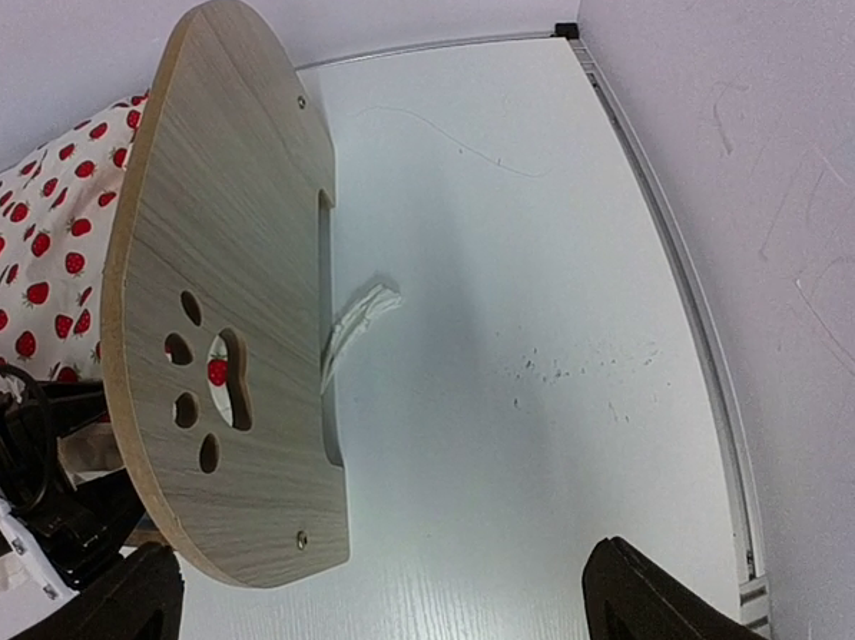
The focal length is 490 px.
Is the headboard at (225,268) on the gripper's right or left side? Answer in JSON. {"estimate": "left"}
how far do the fingers have to go forward to get to the headboard at (225,268)
Measure in meters. Answer in JSON. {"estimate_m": 0.164}
